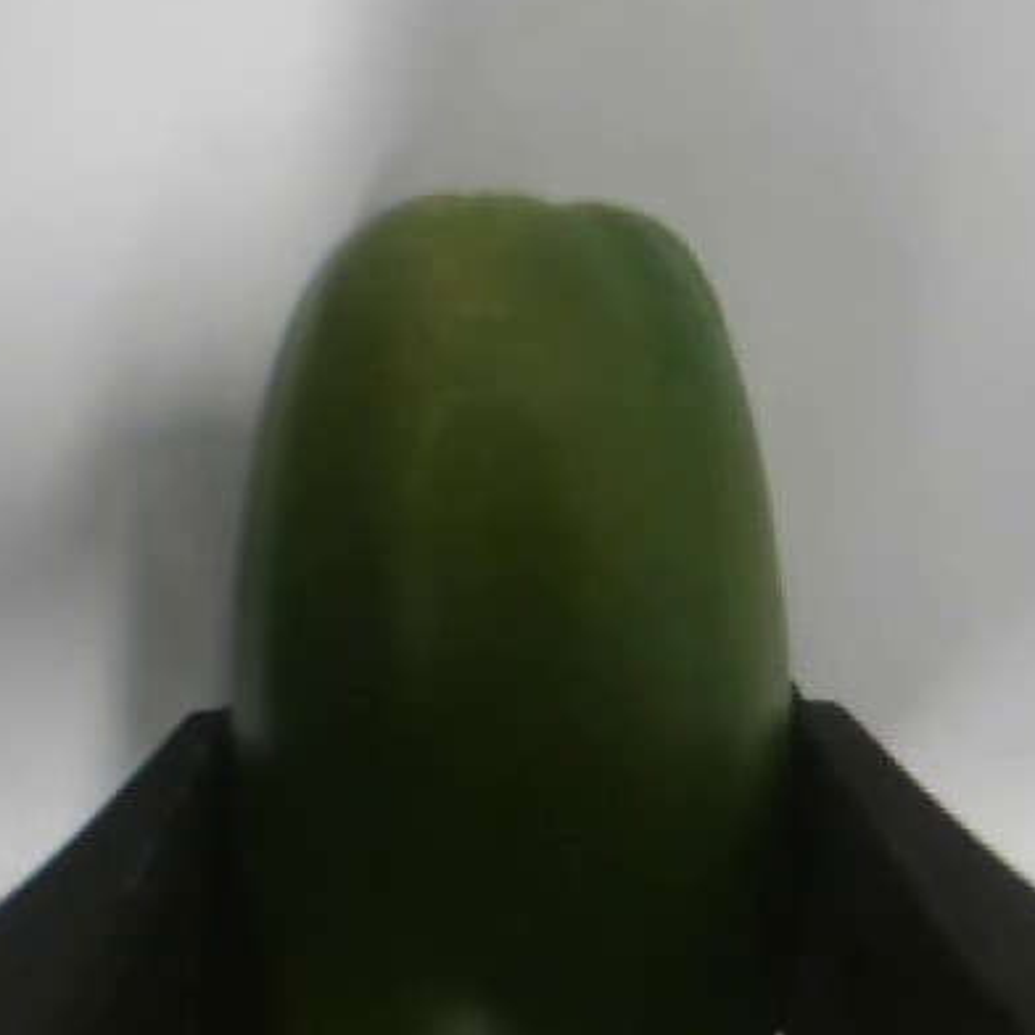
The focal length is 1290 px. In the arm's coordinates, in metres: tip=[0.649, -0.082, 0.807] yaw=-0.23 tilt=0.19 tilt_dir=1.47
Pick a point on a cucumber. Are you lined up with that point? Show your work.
Cucumber: at (508, 666)
Spot straight below the gripper: (510, 798)
Error right in the image ≈ 0.000 m
Error up in the image ≈ 0.023 m
Image right, in the arm's axes = (cos(yaw), sin(yaw)) = (cos(-0.23), sin(-0.23)) = (0.974, -0.228)
Image up, in the arm's axes = (-sin(yaw), cos(yaw)) = (0.228, 0.974)
Move = error right × image right + error up × image up = 0.000 × (0.974, -0.228) + 0.023 × (0.228, 0.974) = (0.005, 0.022) m
Target = tip + move = (0.649, -0.082) + (0.005, 0.022) = (0.654, -0.060) m
Distance to move = √(0.005² + 0.022²) = 0.023 m
Lined up (within 0.02 m)? 0.023 ≥ 0.02, so no
